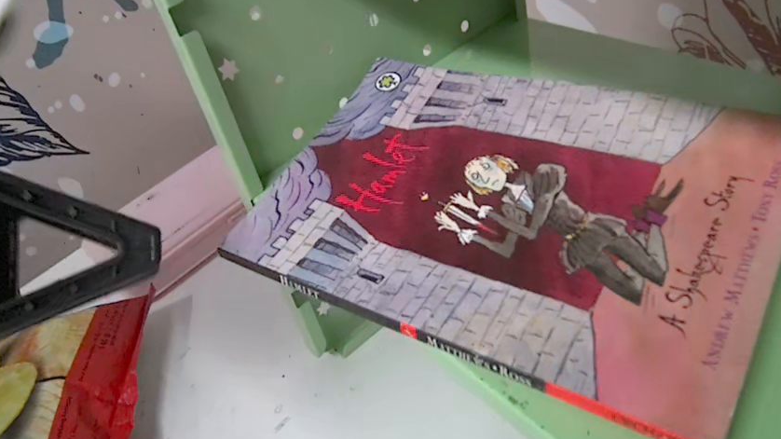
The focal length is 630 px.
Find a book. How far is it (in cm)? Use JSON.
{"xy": [552, 225], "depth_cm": 22.8}
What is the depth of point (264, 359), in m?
0.396
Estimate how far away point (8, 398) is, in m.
0.351
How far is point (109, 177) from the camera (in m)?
0.608
